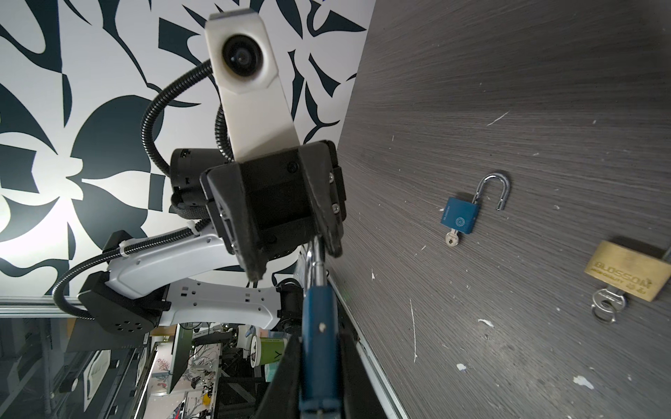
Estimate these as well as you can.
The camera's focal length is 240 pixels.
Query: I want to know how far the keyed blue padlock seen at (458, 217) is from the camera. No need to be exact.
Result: About 28 centimeters
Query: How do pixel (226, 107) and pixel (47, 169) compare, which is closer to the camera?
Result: Pixel (226, 107)
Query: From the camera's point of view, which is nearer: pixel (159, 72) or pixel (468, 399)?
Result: Pixel (468, 399)
